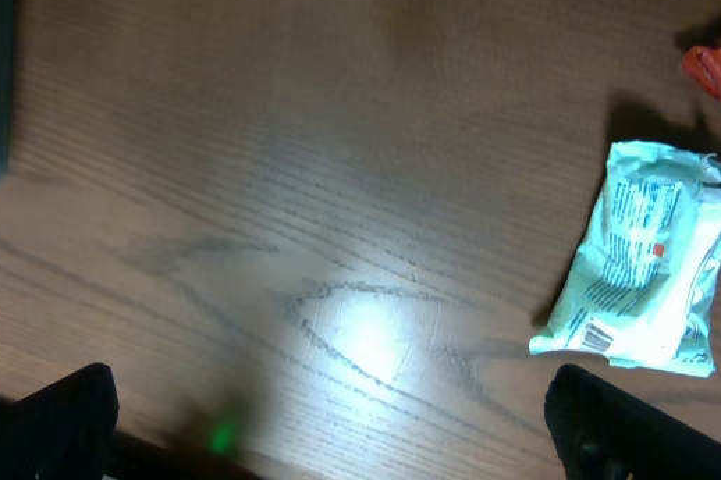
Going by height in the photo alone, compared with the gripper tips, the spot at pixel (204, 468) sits lower.
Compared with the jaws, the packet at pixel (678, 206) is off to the right.
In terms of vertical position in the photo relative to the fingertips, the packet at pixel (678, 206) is further up.
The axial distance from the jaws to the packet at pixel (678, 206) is 10.9 cm.
